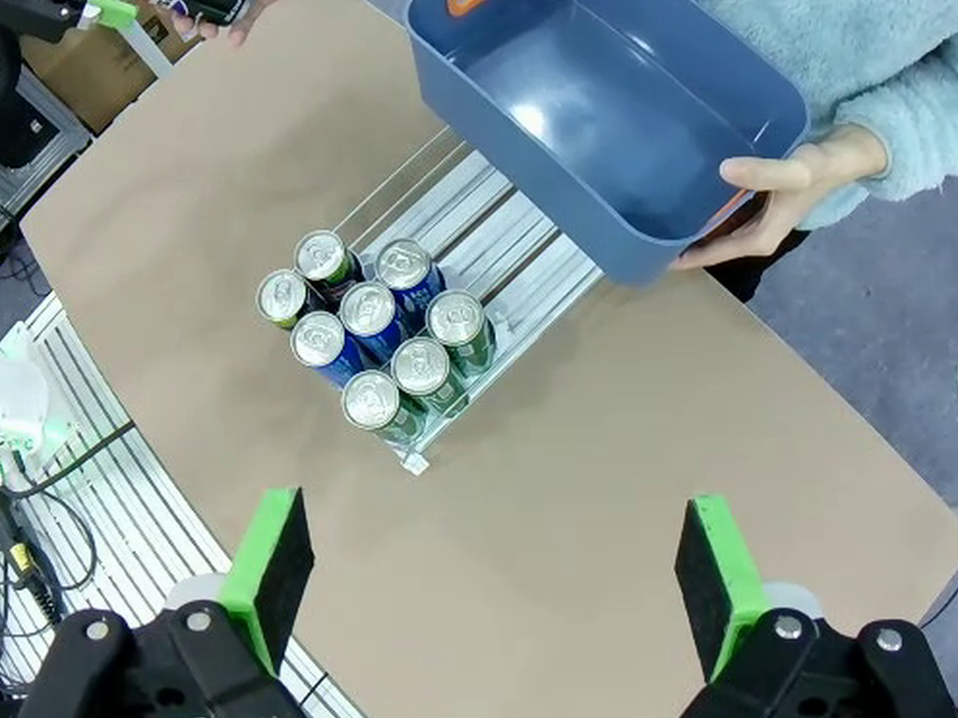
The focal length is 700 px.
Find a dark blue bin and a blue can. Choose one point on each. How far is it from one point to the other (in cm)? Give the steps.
Dark blue bin: at (597, 86), depth ≈ 59.0 cm
Blue can: at (322, 345), depth ≈ 61.7 cm
Difference in the image plane ≈ 33.7 cm
Depth difference = 61.7 - 59.0 = 2.7 cm
Total distance = √(difference in the image plane² + depth difference²) = √(33.7² + 2.7²) = 33.8 cm
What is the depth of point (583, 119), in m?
0.584
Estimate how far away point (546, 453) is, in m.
0.708
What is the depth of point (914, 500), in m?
0.648
